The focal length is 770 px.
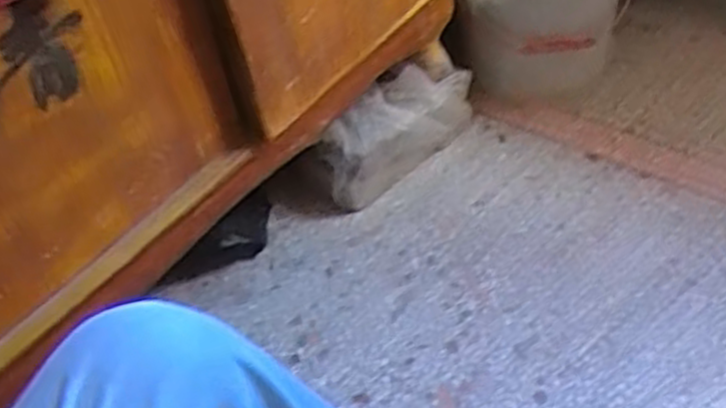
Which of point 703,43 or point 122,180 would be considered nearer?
point 122,180

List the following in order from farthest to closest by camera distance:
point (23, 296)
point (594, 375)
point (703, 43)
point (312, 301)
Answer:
point (703, 43)
point (312, 301)
point (594, 375)
point (23, 296)

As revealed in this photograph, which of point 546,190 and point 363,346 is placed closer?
point 363,346

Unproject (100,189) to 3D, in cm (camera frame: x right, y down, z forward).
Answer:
(-22.6, -1.3, 68.4)

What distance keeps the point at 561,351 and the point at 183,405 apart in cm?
58.1

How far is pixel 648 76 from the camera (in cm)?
121.3

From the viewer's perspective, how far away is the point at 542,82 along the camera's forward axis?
1.158 meters

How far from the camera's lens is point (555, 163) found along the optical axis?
109.4 cm

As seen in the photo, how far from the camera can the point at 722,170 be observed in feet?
3.436

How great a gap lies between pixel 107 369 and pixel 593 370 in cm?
61.0

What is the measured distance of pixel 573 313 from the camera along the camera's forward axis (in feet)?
2.946

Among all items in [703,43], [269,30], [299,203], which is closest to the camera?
[269,30]

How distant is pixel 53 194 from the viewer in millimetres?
648

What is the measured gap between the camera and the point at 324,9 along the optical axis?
2.641 ft

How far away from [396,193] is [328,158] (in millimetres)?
108

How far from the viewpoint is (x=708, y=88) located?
1179mm

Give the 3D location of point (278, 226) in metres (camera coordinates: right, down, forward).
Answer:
(-0.113, 0.031, 1.049)

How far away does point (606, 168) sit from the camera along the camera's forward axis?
1.071 m

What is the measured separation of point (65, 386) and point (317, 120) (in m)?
0.553

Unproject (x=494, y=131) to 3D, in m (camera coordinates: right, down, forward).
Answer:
(0.201, -0.111, 1.164)

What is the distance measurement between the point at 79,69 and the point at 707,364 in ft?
2.279

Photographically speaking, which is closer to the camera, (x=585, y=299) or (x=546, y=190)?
(x=585, y=299)

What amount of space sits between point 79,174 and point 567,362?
542 mm
